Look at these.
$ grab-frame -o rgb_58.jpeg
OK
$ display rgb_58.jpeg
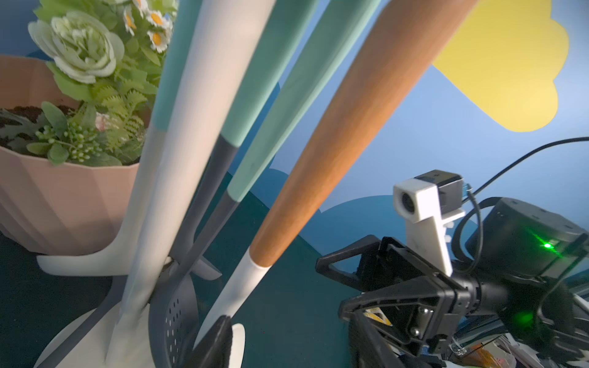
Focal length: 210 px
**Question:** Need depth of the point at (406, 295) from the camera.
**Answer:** 176 millimetres

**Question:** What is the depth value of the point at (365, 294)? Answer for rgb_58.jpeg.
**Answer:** 182 millimetres

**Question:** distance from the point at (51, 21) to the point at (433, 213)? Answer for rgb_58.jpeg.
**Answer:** 352 millimetres

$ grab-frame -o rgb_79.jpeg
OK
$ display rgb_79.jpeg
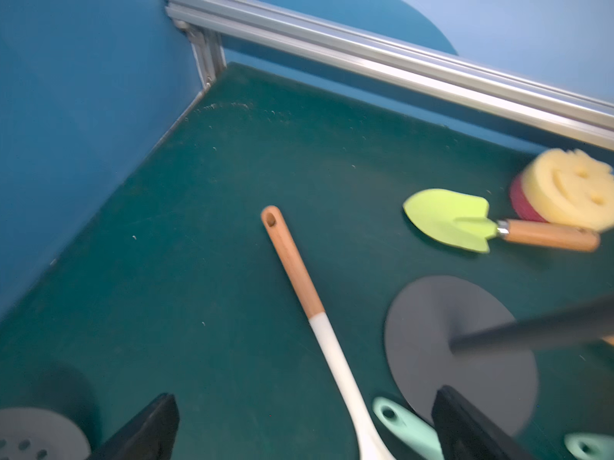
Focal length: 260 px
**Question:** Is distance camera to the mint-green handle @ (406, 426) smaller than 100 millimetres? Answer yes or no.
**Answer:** No

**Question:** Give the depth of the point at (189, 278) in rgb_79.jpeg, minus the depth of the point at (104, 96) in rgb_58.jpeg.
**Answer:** 57 millimetres

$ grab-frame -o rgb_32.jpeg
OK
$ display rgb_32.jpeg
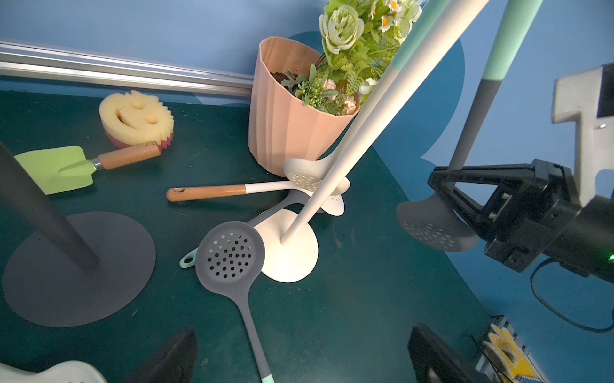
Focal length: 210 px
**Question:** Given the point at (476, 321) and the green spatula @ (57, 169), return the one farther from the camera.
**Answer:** The point at (476, 321)

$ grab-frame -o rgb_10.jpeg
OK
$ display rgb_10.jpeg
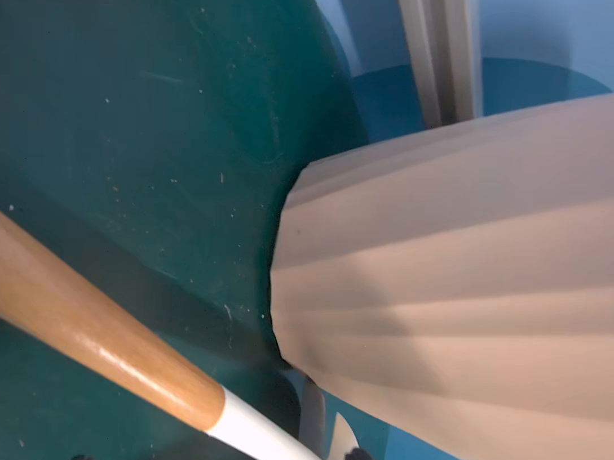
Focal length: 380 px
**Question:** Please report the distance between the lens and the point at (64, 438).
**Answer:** 118 millimetres

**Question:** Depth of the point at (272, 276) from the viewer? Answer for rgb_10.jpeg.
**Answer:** 222 millimetres

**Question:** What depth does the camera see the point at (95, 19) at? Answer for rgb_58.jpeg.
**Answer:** 179 millimetres

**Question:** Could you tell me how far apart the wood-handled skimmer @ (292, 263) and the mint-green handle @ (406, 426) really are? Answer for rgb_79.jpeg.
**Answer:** 159 millimetres

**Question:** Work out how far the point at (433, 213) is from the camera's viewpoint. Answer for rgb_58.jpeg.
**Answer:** 183 millimetres

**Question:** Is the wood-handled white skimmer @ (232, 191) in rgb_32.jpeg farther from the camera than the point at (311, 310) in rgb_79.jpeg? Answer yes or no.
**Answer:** Yes

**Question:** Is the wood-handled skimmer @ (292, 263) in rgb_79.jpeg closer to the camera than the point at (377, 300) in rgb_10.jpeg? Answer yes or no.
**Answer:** No

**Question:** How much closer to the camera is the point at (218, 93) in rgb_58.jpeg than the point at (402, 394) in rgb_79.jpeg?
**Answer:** 142 millimetres

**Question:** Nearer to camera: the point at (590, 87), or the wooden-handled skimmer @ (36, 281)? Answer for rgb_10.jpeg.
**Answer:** The wooden-handled skimmer @ (36, 281)

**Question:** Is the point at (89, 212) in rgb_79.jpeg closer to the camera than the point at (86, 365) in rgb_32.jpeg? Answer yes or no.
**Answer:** No

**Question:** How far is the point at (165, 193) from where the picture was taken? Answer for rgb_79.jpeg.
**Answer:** 307 millimetres

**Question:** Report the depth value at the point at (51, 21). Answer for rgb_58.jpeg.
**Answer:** 166 millimetres

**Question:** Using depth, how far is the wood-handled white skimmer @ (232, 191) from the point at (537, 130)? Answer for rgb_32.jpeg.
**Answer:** 633 millimetres

